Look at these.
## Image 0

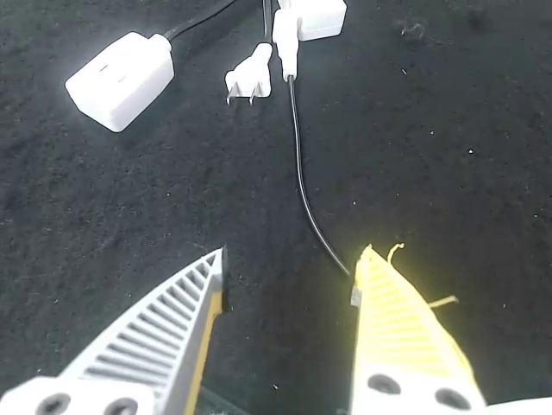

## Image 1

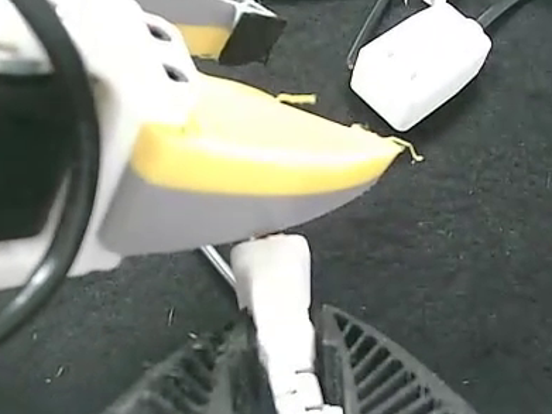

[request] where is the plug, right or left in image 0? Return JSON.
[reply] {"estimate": "left"}
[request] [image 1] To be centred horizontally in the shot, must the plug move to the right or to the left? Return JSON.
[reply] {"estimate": "left"}
